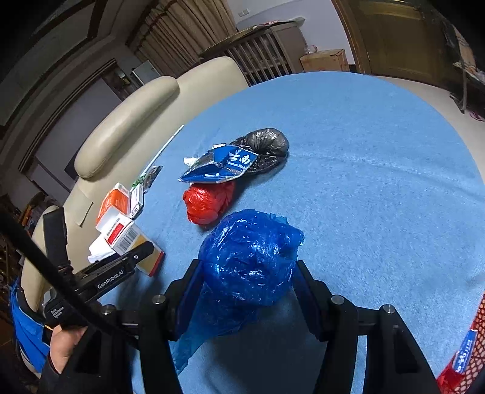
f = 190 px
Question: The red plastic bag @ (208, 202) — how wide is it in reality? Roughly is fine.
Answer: 6 cm.

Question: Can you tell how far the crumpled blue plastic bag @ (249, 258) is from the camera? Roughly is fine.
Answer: 11 cm.

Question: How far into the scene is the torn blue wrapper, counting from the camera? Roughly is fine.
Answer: 22 cm.

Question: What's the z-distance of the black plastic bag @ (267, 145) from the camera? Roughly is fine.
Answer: 23 cm.

